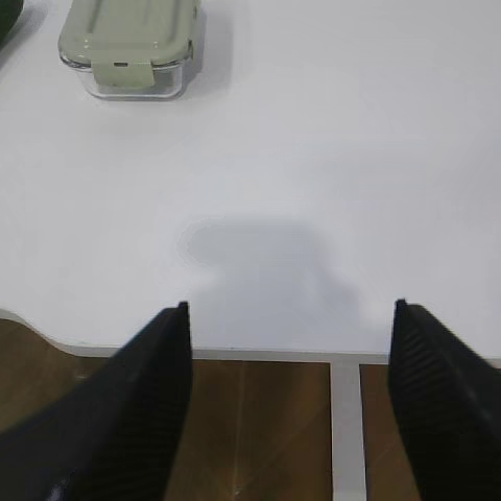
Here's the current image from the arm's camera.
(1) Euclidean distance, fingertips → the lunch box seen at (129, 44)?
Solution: about 35.4 cm
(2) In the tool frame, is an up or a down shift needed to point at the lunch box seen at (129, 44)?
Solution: up
